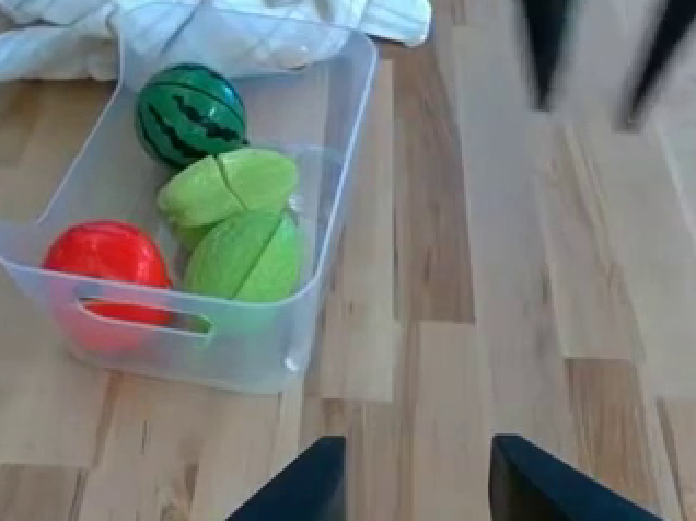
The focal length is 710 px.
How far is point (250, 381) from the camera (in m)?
0.340
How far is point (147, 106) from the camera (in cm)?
38.6
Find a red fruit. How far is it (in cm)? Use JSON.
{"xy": [101, 250], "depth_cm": 30.6}
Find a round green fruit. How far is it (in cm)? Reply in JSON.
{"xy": [189, 110], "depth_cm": 37.9}
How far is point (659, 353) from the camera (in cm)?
37.0
